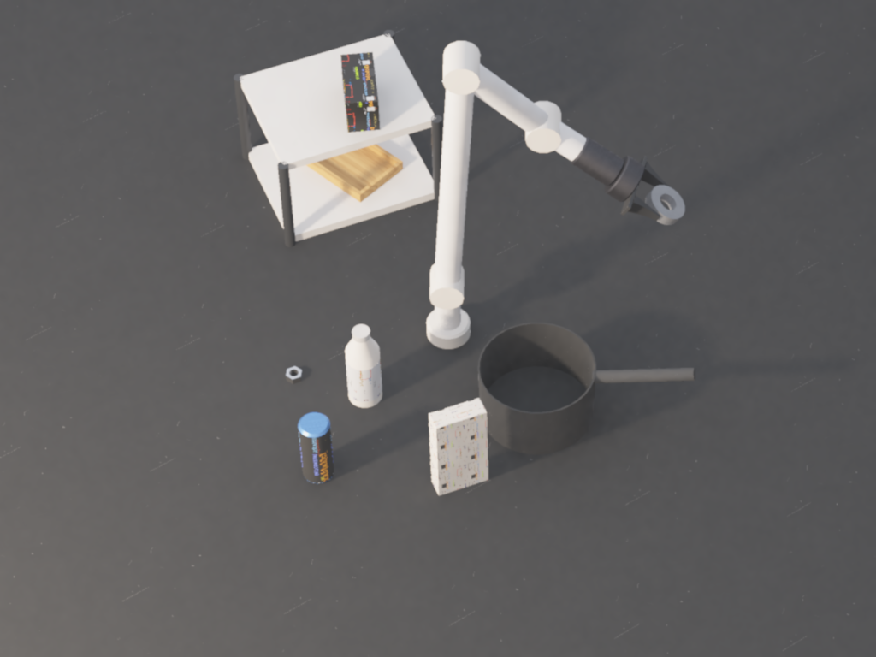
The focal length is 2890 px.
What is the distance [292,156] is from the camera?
199.76 inches

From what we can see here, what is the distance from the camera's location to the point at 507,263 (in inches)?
203.64

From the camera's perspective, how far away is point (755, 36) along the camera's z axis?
217.82 inches

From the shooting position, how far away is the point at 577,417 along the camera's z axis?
485.5 centimetres

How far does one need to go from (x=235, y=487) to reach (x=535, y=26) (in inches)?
48.20

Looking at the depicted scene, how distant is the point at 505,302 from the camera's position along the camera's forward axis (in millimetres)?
5114

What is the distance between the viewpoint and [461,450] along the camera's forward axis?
477.0 centimetres

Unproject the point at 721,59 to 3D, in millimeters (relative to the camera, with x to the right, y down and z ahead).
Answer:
(540, -512, 5494)

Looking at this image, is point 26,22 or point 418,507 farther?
point 26,22

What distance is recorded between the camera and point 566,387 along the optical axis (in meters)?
4.980

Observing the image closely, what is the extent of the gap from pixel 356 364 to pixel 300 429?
0.577ft

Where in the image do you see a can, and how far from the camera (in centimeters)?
[316, 447], 478.4 centimeters

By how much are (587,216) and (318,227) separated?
0.488m

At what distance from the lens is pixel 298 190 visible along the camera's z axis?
17.319ft

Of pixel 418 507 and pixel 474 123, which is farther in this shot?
pixel 474 123

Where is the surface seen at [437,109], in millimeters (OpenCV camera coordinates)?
(-1, -411, 5427)

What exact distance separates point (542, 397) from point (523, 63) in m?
0.821
